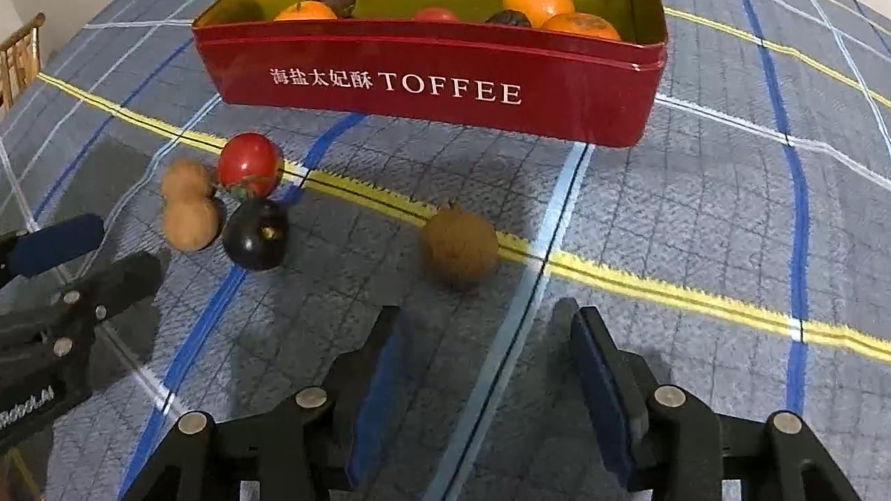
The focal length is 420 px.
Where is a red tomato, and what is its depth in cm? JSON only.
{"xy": [250, 163], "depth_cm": 14.4}
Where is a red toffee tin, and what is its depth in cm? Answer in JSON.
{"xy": [422, 85], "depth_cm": 16.7}
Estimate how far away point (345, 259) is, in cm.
14.2
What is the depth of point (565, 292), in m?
0.135
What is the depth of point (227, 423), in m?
0.065
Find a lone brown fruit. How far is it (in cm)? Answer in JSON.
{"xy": [458, 248], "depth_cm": 12.5}
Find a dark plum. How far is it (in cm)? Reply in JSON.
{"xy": [257, 233], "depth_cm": 12.9}
